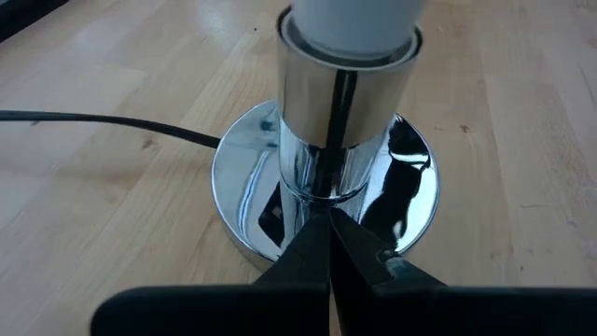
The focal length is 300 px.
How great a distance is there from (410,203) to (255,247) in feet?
0.223

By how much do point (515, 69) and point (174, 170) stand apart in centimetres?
22.5

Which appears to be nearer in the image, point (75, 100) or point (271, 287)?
point (271, 287)

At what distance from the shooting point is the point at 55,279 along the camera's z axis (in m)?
0.119

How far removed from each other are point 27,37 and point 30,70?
0.044 m

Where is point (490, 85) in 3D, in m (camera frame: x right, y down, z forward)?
(0.121, -0.055, 0.192)

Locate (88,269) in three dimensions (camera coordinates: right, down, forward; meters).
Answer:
(-0.087, 0.040, 0.122)

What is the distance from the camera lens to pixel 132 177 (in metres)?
0.149

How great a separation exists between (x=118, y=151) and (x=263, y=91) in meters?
0.088

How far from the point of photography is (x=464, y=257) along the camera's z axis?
126 mm

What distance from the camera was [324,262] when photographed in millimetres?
67

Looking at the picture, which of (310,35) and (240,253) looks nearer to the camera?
(310,35)

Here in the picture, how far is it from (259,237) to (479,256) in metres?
0.092

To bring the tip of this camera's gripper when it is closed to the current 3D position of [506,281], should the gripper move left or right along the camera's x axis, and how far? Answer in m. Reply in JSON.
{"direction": "right", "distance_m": 0.072}

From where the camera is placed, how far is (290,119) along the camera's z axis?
0.091 meters

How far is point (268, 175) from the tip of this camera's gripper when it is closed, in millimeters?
43

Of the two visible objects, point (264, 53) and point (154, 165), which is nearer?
point (154, 165)

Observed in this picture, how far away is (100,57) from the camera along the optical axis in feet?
0.681

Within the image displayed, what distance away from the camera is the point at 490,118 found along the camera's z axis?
0.175 meters

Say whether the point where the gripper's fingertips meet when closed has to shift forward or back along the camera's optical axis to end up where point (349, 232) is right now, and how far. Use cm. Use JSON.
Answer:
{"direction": "back", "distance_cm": 2.6}

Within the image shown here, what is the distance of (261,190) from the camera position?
0.135m

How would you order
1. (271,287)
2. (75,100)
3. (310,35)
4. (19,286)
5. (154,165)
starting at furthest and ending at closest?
(75,100) → (154,165) → (19,286) → (310,35) → (271,287)

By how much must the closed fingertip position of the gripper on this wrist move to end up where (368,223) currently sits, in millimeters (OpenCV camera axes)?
(17, 2, 12)

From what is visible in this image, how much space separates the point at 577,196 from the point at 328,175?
0.425 ft

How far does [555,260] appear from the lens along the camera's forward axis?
0.125 metres

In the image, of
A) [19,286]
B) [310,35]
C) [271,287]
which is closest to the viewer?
[271,287]

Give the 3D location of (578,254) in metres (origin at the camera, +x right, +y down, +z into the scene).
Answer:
(0.118, 0.035, 0.127)
